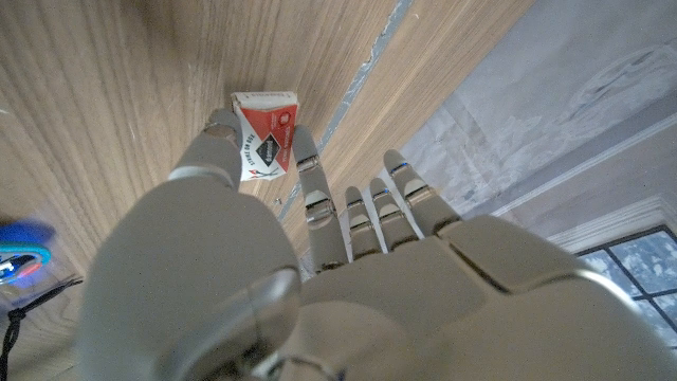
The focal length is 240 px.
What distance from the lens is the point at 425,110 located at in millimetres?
424

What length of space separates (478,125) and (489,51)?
104mm

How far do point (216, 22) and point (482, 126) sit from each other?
413mm

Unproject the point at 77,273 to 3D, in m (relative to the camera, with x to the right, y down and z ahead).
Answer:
(-0.262, 0.072, 0.242)

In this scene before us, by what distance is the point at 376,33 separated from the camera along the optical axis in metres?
0.212

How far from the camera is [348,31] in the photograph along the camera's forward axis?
193 millimetres

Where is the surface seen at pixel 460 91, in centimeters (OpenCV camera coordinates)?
(22.6, -17.2, 41.8)

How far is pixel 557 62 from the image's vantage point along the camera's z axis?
32.1cm

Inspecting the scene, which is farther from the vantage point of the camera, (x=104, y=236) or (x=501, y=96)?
(x=501, y=96)

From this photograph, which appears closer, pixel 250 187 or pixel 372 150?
pixel 250 187

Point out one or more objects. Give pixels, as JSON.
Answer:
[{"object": "matchbox", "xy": [266, 134]}]

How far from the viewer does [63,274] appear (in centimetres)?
23.2

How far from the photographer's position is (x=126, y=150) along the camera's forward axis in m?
0.166

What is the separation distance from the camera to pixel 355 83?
25.1 centimetres

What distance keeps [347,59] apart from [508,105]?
0.300 m

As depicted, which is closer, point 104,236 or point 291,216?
point 104,236

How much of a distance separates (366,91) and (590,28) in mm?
296

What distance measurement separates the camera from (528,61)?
1.126 feet
